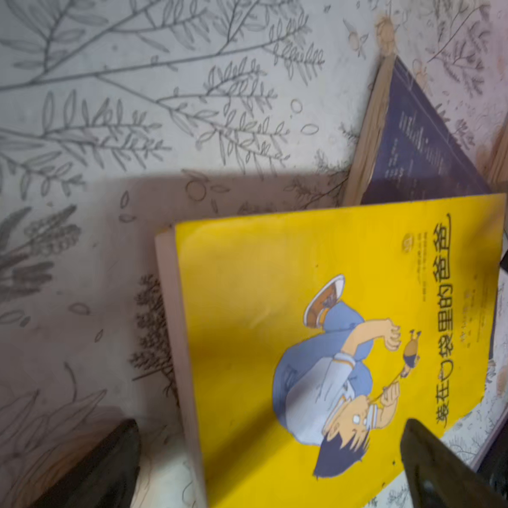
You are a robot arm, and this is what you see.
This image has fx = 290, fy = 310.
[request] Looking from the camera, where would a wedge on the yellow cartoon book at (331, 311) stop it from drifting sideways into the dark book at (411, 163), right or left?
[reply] right
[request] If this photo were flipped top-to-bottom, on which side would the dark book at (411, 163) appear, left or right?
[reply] right
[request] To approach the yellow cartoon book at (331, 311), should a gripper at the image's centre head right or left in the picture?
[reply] right
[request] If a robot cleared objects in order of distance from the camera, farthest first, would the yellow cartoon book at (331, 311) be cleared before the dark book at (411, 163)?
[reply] no
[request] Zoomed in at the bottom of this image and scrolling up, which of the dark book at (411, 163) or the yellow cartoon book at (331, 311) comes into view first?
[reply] the yellow cartoon book
